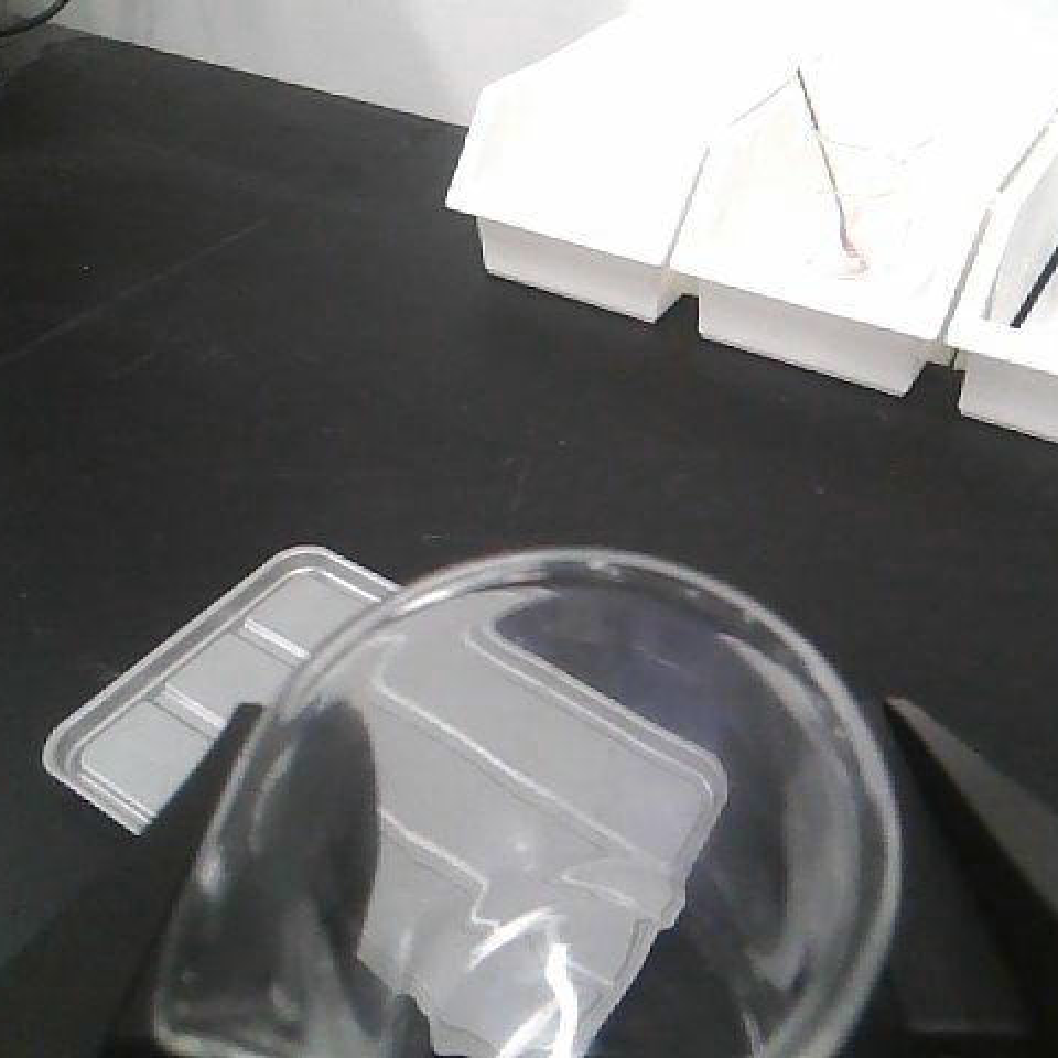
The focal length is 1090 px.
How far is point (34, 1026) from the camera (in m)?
0.070
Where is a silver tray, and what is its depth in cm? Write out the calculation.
Pixel: (179, 719)
Edges: (83, 795), (334, 553)
Apparent span = √((334 − 83)² + (795 − 553)²) = 349 px
Physical span ≈ 14.2 cm
Distance from the camera = focal length × physical span / apparent span = 1090 × 14.2 / 349 = 44.3 cm
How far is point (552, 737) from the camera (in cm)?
14.6
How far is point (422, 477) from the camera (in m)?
0.555
